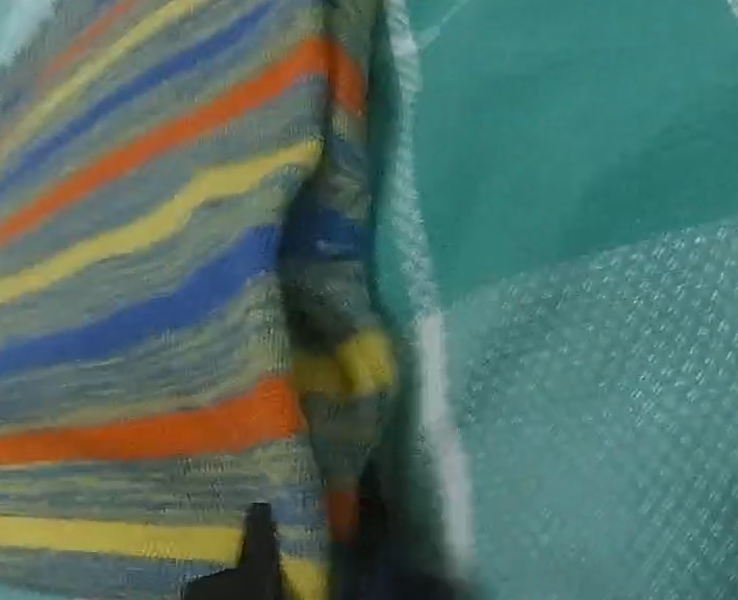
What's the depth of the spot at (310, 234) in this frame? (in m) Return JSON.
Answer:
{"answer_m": 0.123}
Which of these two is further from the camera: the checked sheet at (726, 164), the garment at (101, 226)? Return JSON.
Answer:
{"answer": "garment"}
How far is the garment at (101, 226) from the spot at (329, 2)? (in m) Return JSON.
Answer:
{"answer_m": 0.085}
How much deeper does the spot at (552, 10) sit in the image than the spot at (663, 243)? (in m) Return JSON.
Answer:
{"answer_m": 0.026}
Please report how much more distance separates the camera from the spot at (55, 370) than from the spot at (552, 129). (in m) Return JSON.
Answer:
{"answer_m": 0.049}
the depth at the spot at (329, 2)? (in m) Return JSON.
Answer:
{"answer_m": 0.142}
